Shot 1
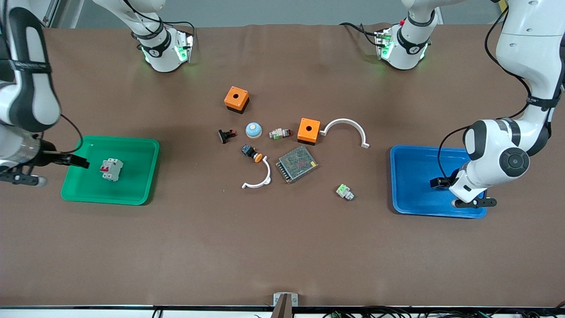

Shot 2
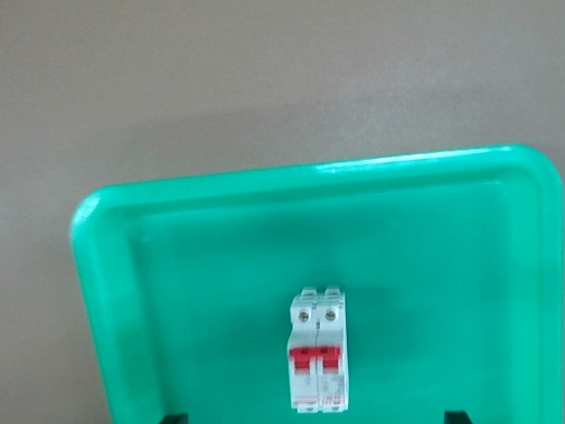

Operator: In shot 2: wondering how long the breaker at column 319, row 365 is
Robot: 84 mm
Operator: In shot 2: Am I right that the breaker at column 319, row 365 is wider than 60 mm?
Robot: no
